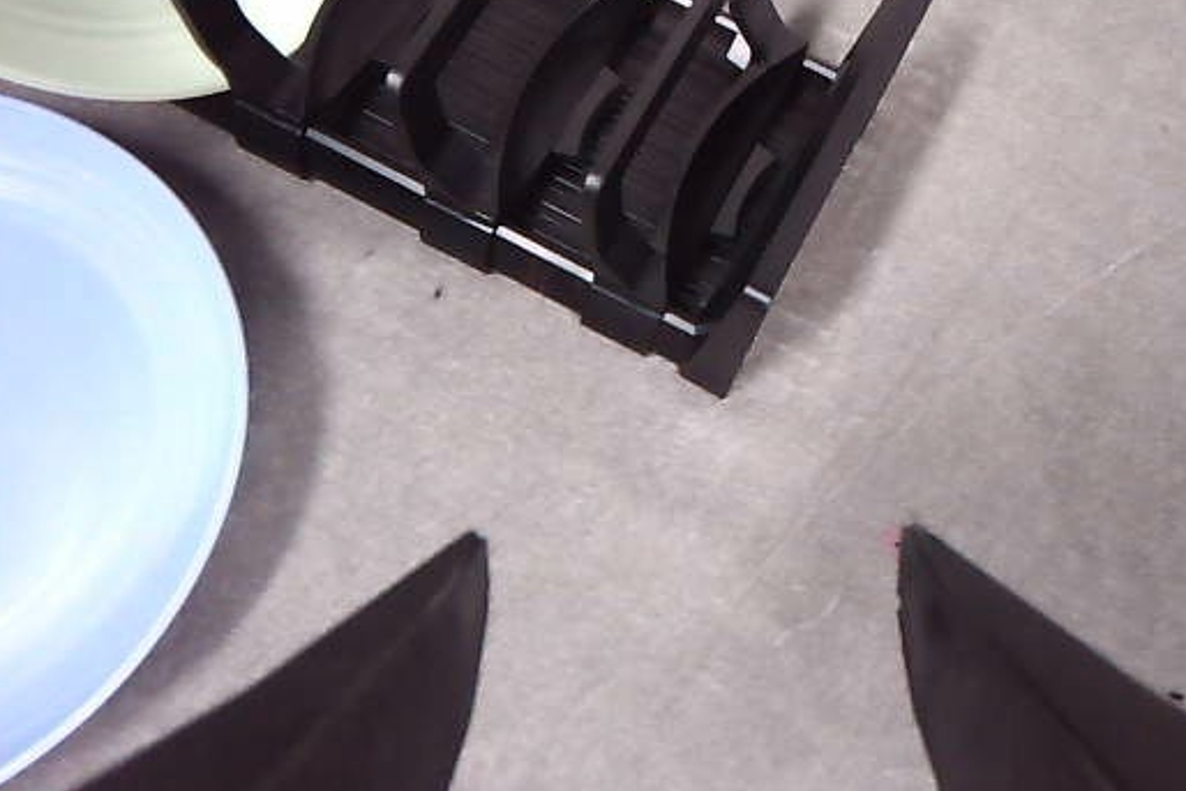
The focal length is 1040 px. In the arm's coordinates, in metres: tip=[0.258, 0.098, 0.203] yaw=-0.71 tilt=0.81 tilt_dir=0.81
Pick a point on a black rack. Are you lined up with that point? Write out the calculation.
Black rack: pixel (619, 144)
Spot straight below the gripper: (650, 700)
Offset right in the image ≈ -0.015 m
Offset up in the image ≈ 0.123 m
Image right, in the arm's axes = (cos(yaw), sin(yaw)) = (cos(-0.71), sin(-0.71)) = (0.758, -0.652)
Image up, in the arm's axes = (-sin(yaw), cos(yaw)) = (0.652, 0.758)
Move = offset right × image right + offset up × image up = -0.015 × (0.758, -0.652) + 0.123 × (0.652, 0.758) = (0.069, 0.103) m
New position = tip + move = (0.258, 0.098) + (0.069, 0.103) = (0.327, 0.201) m
Length of the move = √(0.069² + 0.103²) = 0.124 m
Lined up (within 0.02 m)? 0.124 ≥ 0.02, so no
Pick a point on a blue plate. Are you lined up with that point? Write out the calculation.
Blue plate: pixel (91, 370)
Spot straight below the gripper: (650, 700)
Offset right in the image ≈ -0.160 m
Offset up in the image ≈ 0.082 m
Image right, in the arm's axes = (cos(yaw), sin(yaw)) = (cos(-0.71), sin(-0.71)) = (0.758, -0.652)
Image up, in the arm's axes = (-sin(yaw), cos(yaw)) = (0.652, 0.758)
Move = offset right × image right + offset up × image up = -0.160 × (0.758, -0.652) + 0.082 × (0.652, 0.758) = (-0.068, 0.166) m
New position = tip + move = (0.258, 0.098) + (-0.068, 0.166) = (0.190, 0.264) m
Length of the move = √((-0.068)² + 0.166²) = 0.179 m
Lined up (within 0.02 m)? 0.179 ≥ 0.02, so no
